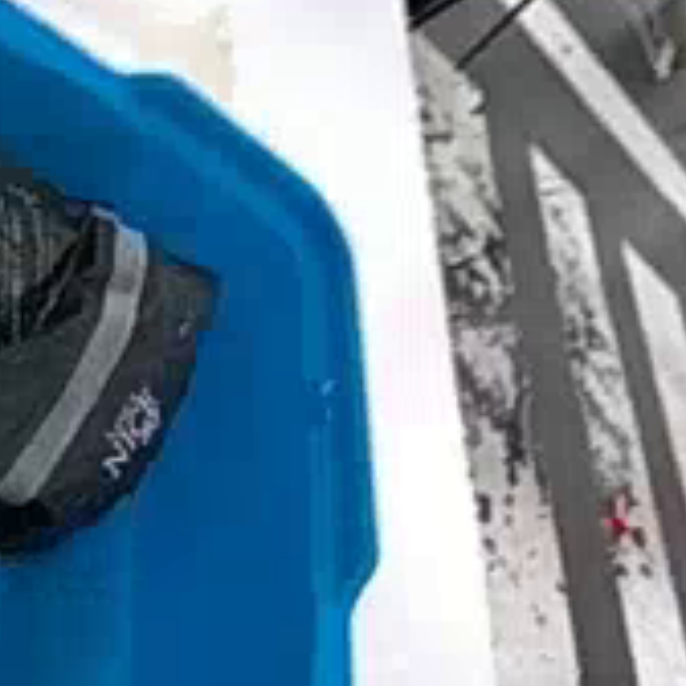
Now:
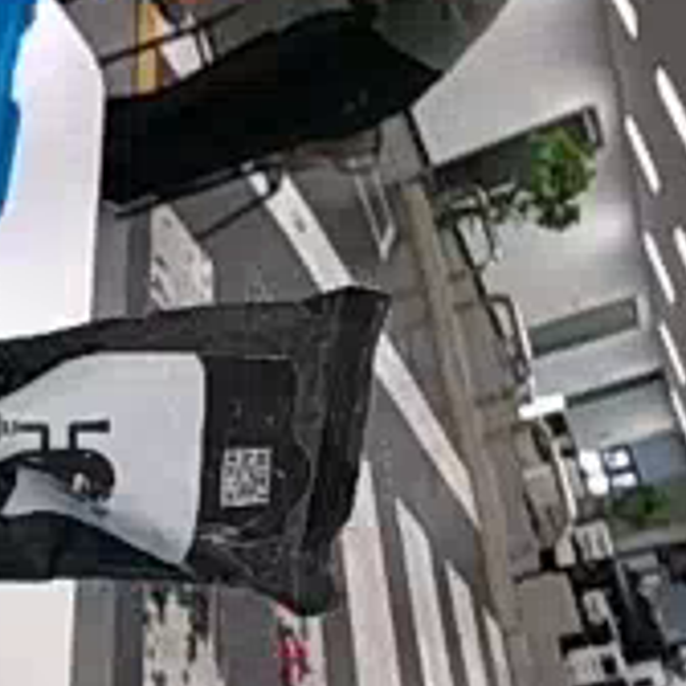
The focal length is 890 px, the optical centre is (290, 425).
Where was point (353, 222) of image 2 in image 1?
[625, 48]
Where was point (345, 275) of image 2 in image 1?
[622, 100]
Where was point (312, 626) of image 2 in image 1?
[635, 460]
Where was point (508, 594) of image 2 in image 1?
out of view
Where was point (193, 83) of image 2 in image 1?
out of view
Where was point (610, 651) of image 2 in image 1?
out of view
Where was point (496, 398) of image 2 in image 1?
out of view
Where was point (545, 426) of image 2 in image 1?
out of view
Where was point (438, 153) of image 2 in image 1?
out of view
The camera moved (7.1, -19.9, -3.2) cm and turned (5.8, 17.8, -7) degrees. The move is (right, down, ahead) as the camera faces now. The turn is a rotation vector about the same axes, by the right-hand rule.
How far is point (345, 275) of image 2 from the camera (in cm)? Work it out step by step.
Match in image 1: (622, 100)
Lens distortion: small
Without the rotation = (622, 100) rotated by (-5.8, -17.8, 7) degrees = (355, 239)
Parallax in y = 239 - 275 = -36 px
Pixels from centre = 239 - 425 = -186 px
Depth = (focal length · move down - pixels from centre · move ahead) / parallax = (890 · (-19.9) - (-186) · (-3.2)) / (-36) = (-17711 - 595.2) / (-36) = -18306.2 / (-36) = 508.5 cm
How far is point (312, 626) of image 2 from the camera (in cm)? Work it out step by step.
Match in image 1: (635, 460)
Lens distortion: small
Without the rotation = (635, 460) rotated by (-5.8, -17.8, 7) degrees = (333, 569)
Parallax in y = 569 - 626 = -57 px
Pixels from centre = 569 - 425 = 144 px
Depth = (focal length · move down - pixels from centre · move ahead) / parallax = (890 · (-19.9) - 144 · (-3.2)) / (-57) = (-17711 - (-460.8)) / (-57) = -17250.2 / (-57) = 302.6 cm
